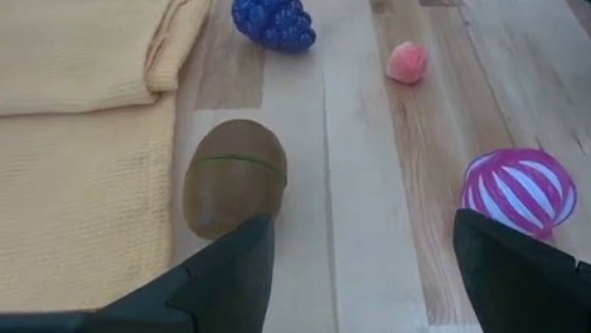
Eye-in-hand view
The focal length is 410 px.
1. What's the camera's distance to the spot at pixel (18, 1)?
Approximately 33.0 cm.
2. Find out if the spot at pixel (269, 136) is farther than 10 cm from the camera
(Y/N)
Y.
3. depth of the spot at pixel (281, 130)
Approximately 27.0 cm.
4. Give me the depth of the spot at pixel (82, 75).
Approximately 27.8 cm.
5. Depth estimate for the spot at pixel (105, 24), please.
Approximately 30.7 cm.
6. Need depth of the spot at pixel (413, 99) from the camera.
Approximately 28.2 cm.
